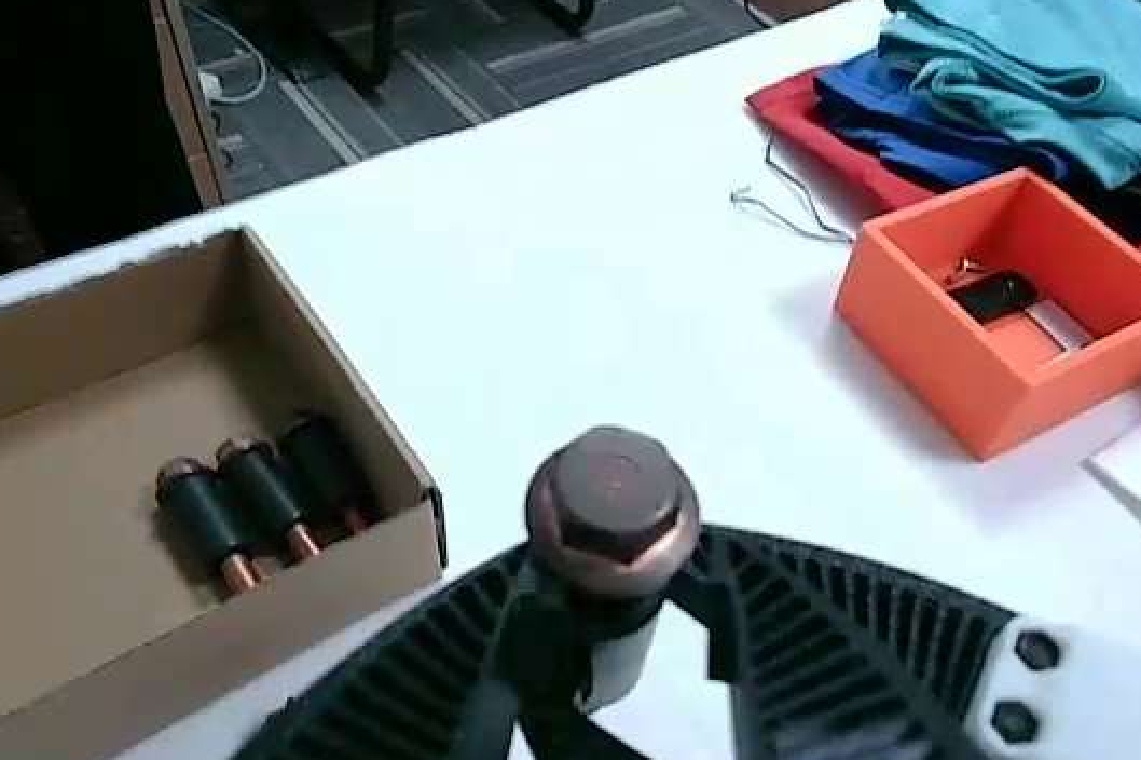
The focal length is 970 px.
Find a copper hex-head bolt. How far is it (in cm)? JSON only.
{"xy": [613, 523], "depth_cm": 12.3}
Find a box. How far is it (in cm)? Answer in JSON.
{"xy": [83, 635], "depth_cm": 31.9}
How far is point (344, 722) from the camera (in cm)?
9.6
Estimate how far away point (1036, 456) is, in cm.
39.9
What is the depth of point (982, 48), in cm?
47.6
